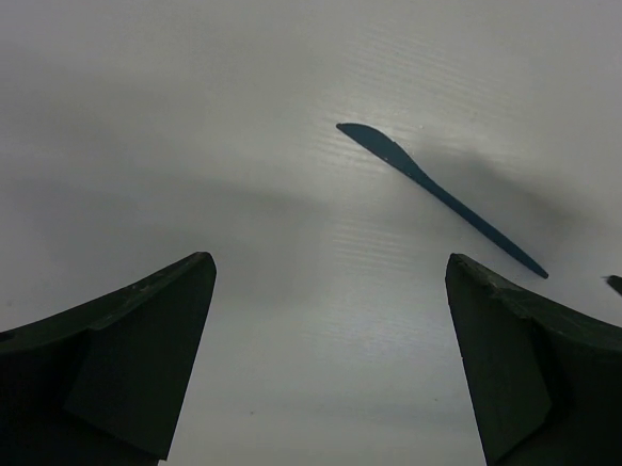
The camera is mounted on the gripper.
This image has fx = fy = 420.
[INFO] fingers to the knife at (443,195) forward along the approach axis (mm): 105
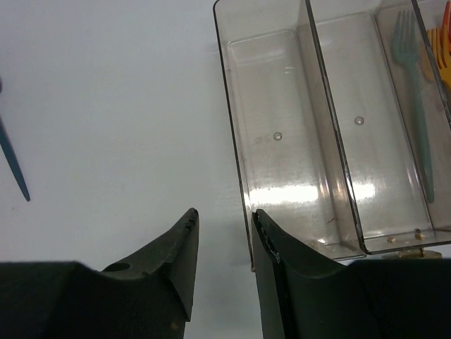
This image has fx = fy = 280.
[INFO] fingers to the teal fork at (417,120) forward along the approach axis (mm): 116
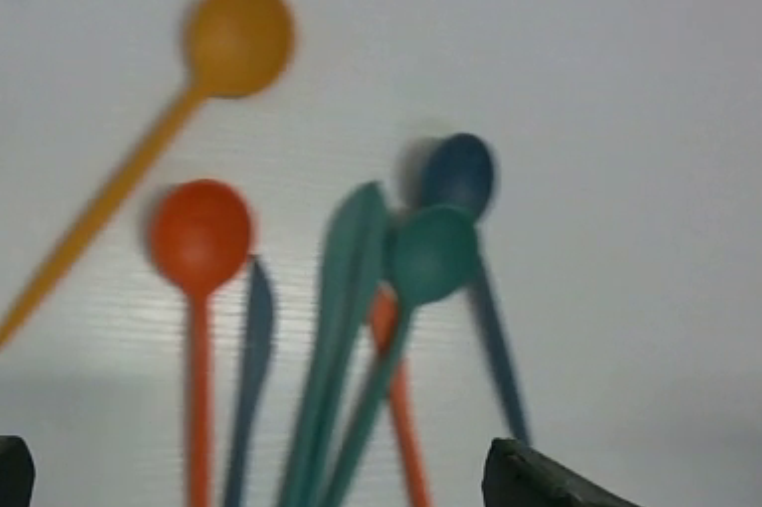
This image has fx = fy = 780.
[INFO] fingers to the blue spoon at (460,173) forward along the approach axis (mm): 194
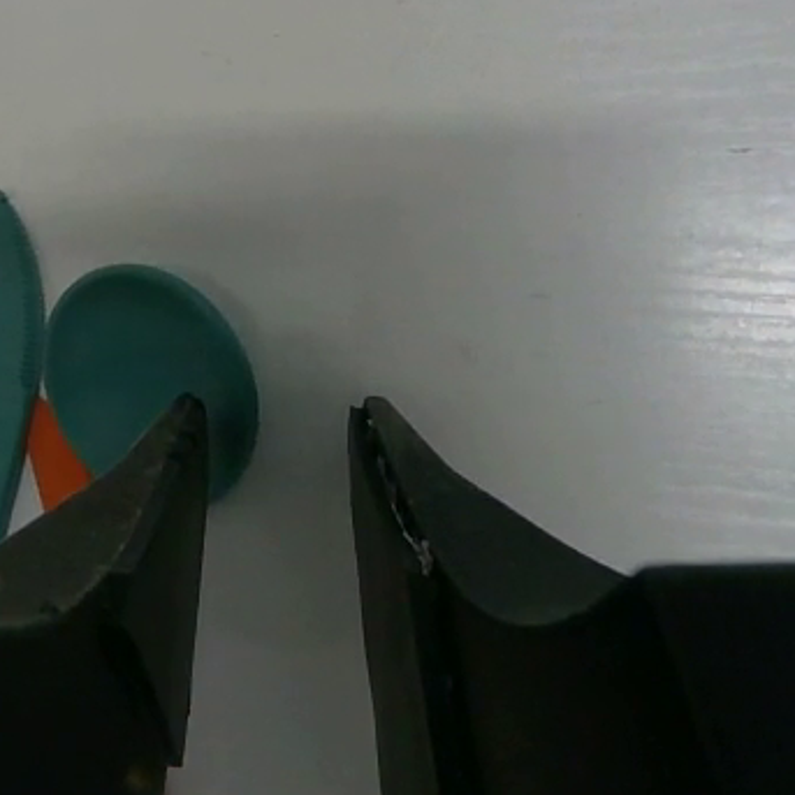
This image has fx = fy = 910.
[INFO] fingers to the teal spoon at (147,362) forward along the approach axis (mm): 11
